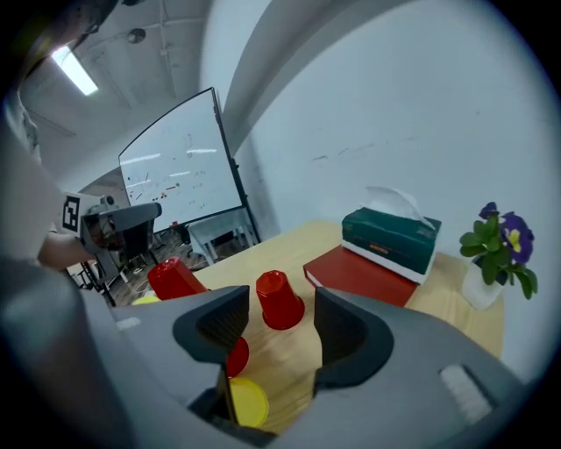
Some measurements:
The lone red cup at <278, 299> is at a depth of 0.16 metres.
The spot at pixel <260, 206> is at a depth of 1.15 metres.
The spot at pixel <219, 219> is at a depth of 1.25 metres.
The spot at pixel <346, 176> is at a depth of 0.38 metres.
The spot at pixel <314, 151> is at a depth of 0.44 metres.
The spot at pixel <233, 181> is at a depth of 0.81 metres.
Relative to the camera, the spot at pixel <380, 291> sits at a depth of 0.15 metres.
